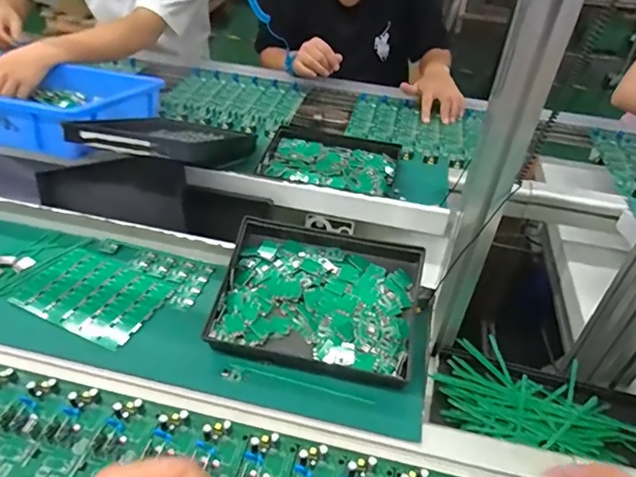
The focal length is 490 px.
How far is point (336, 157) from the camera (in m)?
0.842
